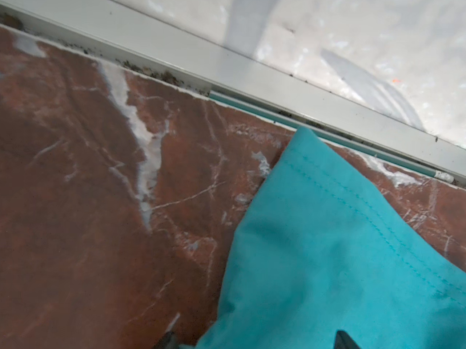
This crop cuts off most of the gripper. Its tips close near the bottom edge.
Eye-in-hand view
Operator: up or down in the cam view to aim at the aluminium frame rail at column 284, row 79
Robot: up
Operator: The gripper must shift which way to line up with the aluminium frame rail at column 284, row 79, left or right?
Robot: right
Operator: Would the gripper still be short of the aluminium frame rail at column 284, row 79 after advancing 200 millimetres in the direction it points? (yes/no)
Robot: no
